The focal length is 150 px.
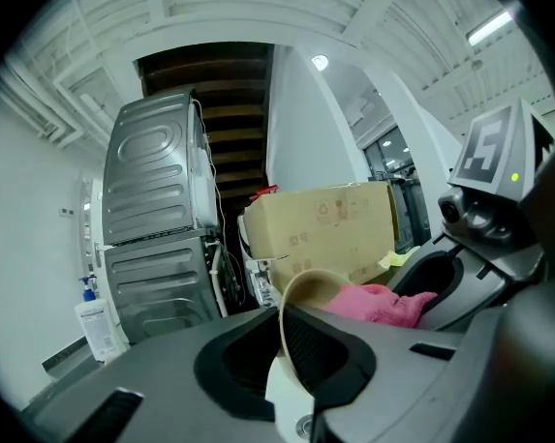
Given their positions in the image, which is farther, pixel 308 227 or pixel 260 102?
pixel 260 102

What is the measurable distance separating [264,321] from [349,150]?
0.90 metres

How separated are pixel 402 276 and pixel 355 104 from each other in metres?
5.59

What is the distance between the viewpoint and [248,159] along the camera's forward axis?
69.58 inches

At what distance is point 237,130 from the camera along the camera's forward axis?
60.41 inches

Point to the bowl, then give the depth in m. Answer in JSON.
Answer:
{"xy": [308, 286], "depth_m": 0.132}

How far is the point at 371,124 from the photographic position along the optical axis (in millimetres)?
3753

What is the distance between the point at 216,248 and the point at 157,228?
27.1cm

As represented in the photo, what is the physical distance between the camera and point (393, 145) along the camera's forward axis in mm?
3738

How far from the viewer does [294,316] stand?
8.3 cm

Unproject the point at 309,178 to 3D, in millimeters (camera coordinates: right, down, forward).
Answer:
(264, -363, 1184)

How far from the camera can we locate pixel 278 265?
0.36 metres

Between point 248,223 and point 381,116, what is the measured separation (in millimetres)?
5318

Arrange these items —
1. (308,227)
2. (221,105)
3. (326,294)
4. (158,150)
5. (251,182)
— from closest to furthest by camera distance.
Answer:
(326,294), (308,227), (158,150), (221,105), (251,182)

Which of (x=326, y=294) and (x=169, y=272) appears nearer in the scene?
(x=326, y=294)

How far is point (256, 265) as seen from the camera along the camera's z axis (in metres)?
0.28

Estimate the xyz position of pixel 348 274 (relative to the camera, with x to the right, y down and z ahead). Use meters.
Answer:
(0.226, 0.168, 0.420)

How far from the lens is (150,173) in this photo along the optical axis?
51.8 centimetres
